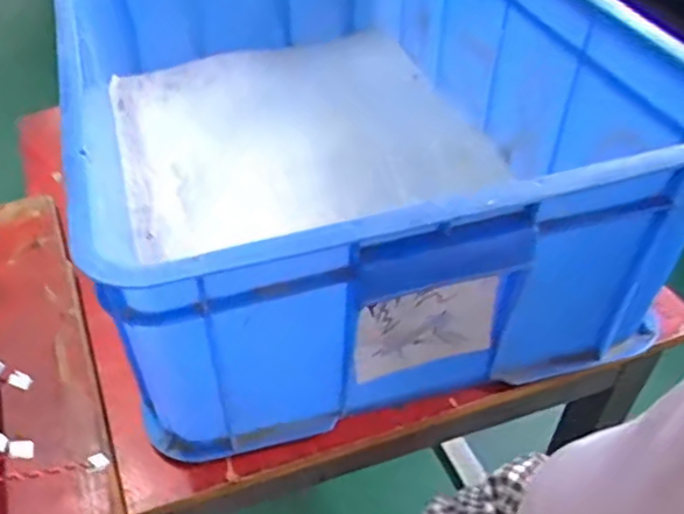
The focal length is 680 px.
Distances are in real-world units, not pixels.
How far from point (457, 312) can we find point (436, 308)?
19mm

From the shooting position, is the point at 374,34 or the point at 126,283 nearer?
the point at 126,283

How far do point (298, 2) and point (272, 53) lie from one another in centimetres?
6.9

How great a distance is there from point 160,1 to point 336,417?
579 millimetres

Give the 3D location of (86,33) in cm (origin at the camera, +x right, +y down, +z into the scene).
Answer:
(-30.3, -26.6, 79.4)

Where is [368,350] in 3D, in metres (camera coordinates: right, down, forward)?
(0.017, 0.065, 0.480)

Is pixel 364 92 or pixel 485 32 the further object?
pixel 364 92

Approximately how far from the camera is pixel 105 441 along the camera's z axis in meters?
0.487

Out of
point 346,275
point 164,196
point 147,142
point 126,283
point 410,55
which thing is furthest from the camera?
point 410,55

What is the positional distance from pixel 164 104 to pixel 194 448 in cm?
50.1

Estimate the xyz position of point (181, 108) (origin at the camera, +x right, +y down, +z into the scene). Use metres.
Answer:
(-0.197, -0.180, 0.826)

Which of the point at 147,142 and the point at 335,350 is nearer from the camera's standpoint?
the point at 335,350

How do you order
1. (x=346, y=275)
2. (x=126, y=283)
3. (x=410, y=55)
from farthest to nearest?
(x=410, y=55), (x=346, y=275), (x=126, y=283)

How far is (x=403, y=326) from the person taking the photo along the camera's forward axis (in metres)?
0.475

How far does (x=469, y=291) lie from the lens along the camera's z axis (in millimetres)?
466

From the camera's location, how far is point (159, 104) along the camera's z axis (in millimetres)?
848

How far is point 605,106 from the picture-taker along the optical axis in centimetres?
57.7

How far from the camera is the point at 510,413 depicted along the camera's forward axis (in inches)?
22.14

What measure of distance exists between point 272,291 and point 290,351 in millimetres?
69

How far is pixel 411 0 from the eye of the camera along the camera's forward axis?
0.808 m

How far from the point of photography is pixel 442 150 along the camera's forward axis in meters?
0.756

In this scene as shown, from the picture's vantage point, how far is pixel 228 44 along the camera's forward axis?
0.899 m

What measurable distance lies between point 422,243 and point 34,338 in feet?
1.145
